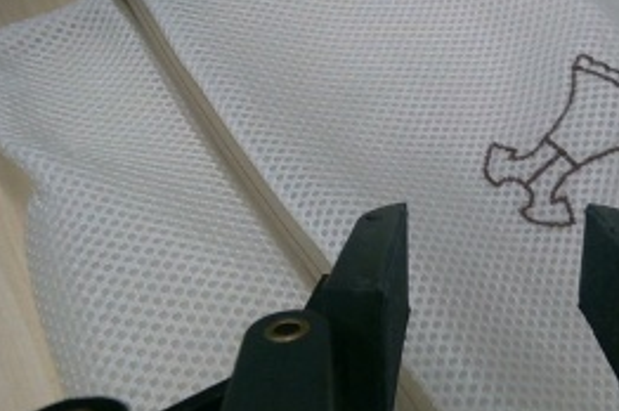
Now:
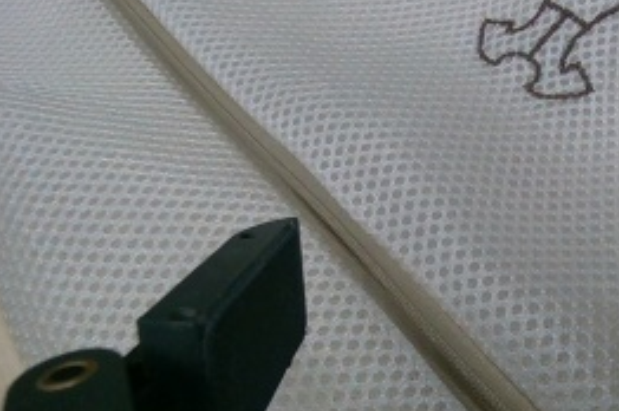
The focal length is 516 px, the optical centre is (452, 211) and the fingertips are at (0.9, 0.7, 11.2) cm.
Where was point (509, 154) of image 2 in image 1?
[500, 272]
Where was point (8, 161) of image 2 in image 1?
[74, 227]
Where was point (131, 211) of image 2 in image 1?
[177, 284]
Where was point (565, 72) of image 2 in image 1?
[554, 203]
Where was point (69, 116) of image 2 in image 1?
[128, 190]
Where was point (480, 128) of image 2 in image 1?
[478, 245]
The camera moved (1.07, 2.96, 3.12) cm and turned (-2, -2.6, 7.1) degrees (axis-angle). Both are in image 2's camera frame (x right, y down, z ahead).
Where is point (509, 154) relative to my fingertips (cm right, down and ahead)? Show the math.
Same point in image 1: (500, 272)
Lens distortion: small
Corrected for the turn = (500, 272) rotated by (2, 2.6, -7.1) degrees = (530, 246)
Shift in y = 246 - 154 = 92 px
Pixels from centre = 246 - 211 = 35 px
Depth = (focal length * move down - pixels from centre * move ahead) / shift = (516 * 2.96 - 35 * 3.12) / 92 = (1527.36 - 109.2) / 92 = 1418.16 / 92 = 15.4 cm
Right of the camera = (x - centre x) * depth / focal length = (509 - 452) * 15.4 / 516 = 1.7 cm
Down from the camera = (y - centre y) * depth / focal length = (154 - 211) * 15.4 / 516 = -1.7 cm
Offset = (right, down, depth) - fingertips = (1.7, -1.7, 15.4) - (0.9, 0.7, 11.2) = (0.8, -2.4, 4.2) cm
Between the fingers? no
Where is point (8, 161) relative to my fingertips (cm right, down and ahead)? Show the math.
Same point in image 1: (74, 227)
Lens distortion: small
Corrected for the turn = (74, 227) rotated by (2, 2.6, -7.1) degrees = (113, 252)
Shift in x = 113 - 8 = 105 px
Pixels from centre = 113 - 452 = -339 px
Depth = (focal length * move right - pixels from centre * move ahead) / shift = (516 * 1.07 - (-339) * 3.12) / 105 = (552.12 - (-1057.68)) / 105 = 1609.8 / 105 = 15.3 cm
Right of the camera = (x - centre x) * depth / focal length = (8 - 452) * 15.3 / 516 = -13.2 cm
Down from the camera = (y - centre y) * depth / focal length = (161 - 211) * 15.3 / 516 = -1.5 cm
Offset = (right, down, depth) - fingertips = (-13.2, -1.5, 15.3) - (0.9, 0.7, 11.2) = (-14.1, -2.2, 4.1) cm
Between the fingers? no
